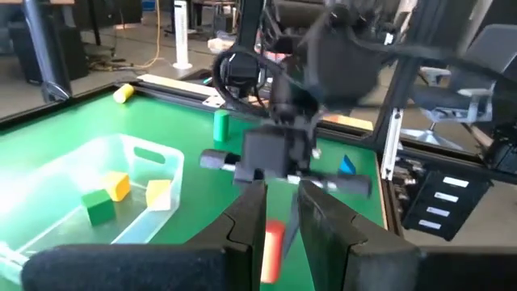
To reach the yellow block at (117, 186), the hand has to go left.
The fingertips would come level with the yellow block at (117, 186) after a forward move of 22.5cm.
With respect to the fingers, the blue block at (345, 166) is located on the right.
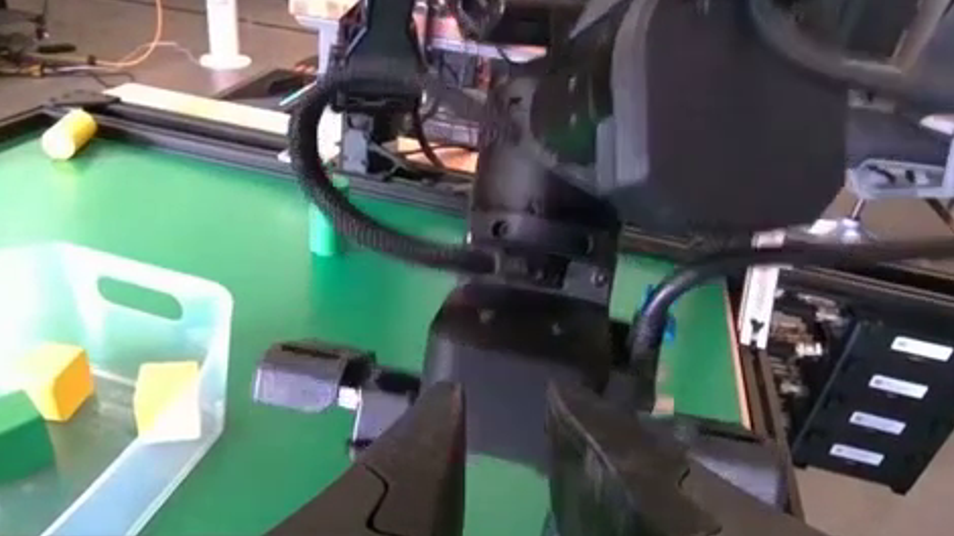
To reach the yellow block at (55, 380), the hand has to go left.
The fingertips would come level with the yellow block at (55, 380) after a forward move of 21.0cm.
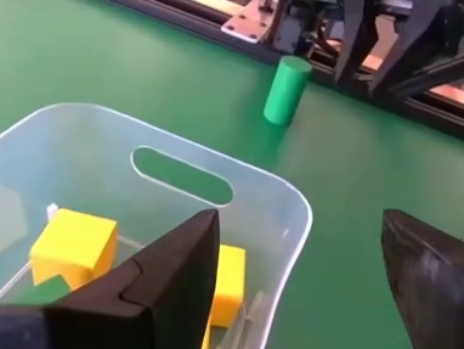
To reach the yellow block at (230, 288), the hand has to go left.
The fingertips would come level with the green block at (54, 288) after a forward move of 4.0cm.
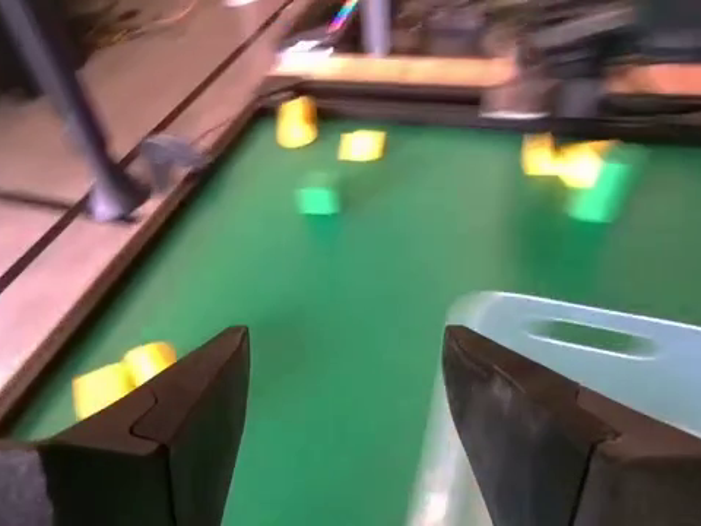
The fingertips would come level with the green block at (316, 195) after a forward move of 34.7cm.
